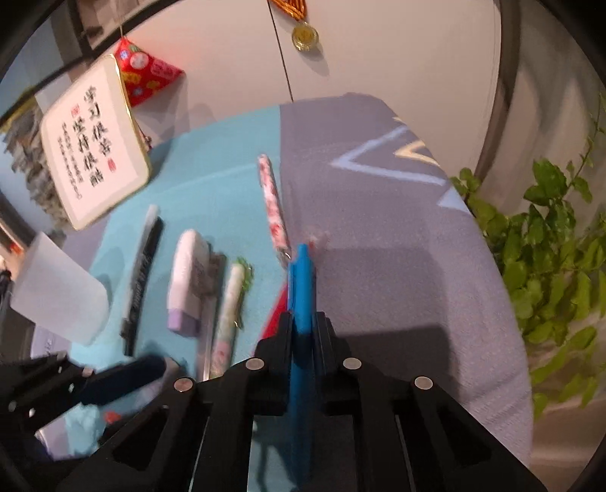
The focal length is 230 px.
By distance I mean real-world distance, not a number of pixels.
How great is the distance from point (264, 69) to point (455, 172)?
1.976 ft

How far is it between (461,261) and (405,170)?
9.9 centimetres

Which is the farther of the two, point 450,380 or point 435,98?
point 435,98

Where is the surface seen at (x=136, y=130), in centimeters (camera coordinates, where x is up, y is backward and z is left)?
(17.8, -22.7, 22.8)

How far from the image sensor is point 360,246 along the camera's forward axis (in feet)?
0.505

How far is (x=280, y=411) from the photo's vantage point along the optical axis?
0.217ft

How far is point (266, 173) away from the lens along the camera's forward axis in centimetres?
20.3

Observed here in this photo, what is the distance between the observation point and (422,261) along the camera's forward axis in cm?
13.9

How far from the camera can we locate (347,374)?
0.241ft

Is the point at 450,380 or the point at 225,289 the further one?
the point at 225,289

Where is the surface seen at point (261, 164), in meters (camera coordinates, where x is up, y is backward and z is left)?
(0.092, -0.213, 0.039)

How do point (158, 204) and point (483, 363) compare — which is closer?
point (483, 363)

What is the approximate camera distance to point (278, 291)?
147 mm

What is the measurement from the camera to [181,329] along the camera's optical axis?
0.125 m

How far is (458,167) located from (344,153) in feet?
1.884

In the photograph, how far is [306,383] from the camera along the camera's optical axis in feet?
0.349

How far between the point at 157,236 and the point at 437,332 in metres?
0.243
